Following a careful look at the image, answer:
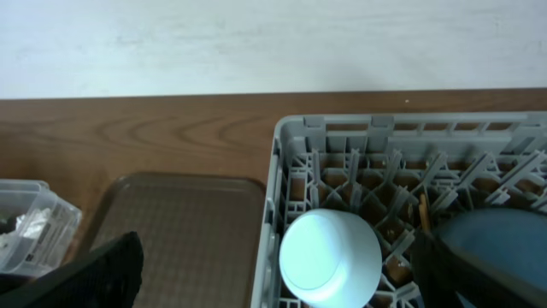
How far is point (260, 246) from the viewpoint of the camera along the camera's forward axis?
313 mm

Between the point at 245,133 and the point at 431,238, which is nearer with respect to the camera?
the point at 431,238

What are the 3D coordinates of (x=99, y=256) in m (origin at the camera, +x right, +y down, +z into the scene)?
(-0.048, 0.029, 0.077)

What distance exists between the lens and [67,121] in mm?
643

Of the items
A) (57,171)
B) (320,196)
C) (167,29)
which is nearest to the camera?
(320,196)

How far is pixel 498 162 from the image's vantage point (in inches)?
16.10

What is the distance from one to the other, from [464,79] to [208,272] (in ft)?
1.755

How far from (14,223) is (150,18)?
0.436m

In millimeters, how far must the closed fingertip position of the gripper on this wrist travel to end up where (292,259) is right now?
233

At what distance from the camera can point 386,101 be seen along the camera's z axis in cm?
51.9

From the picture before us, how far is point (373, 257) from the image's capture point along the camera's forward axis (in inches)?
11.21

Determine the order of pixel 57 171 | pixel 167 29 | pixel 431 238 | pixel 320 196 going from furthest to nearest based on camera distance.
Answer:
pixel 57 171 → pixel 167 29 → pixel 320 196 → pixel 431 238

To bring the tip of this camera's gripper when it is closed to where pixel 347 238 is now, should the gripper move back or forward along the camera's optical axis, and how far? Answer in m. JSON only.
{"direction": "forward", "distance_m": 0.187}

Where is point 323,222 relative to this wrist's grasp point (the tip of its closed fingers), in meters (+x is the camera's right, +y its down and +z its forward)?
(0.058, 0.042, 0.212)

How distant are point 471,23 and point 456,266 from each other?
0.466 m

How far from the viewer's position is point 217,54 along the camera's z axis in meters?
0.514

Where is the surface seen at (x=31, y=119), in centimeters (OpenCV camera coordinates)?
(-58.5, -8.1, 67.0)

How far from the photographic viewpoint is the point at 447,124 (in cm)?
37.7

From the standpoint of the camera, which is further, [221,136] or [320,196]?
[221,136]

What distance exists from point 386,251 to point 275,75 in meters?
0.359

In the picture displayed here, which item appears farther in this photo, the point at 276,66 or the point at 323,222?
the point at 276,66

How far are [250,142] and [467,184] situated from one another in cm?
34.7

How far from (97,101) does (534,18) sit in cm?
83.5

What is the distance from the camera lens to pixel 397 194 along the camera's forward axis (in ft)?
1.184

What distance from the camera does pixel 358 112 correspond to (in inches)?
20.27

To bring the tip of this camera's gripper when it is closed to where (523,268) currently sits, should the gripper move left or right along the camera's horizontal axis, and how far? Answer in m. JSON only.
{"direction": "right", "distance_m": 0.237}

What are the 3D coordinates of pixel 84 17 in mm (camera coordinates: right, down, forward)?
(-332, -240, 488)
